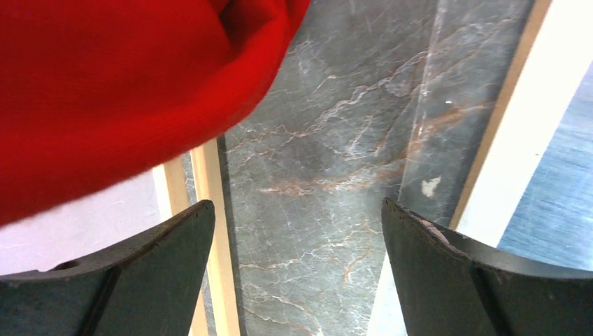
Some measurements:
Operator: Camera-wise, the spot at (354, 241) or the spot at (373, 96), which is closer?
Robot: The spot at (373, 96)
Operator: Check whether the distance from the camera to the spot at (499, 200) is below 10 inches. (Y/N)
Robot: Y
Operator: From the camera's point of view, how much farther is the spot at (317, 103) than the spot at (176, 237) (inches)?
Robot: 2.1 inches
Operator: Say the depth of the spot at (482, 24). (Unit: inches)
Robot: 4.5 inches
Operator: please estimate depth for the spot at (326, 166)
(Unit: inches)
Robot: 6.4 inches
Operator: I want to know how far the spot at (317, 103) is from the spot at (354, 241). (Unit: inches)
Robot: 3.0 inches
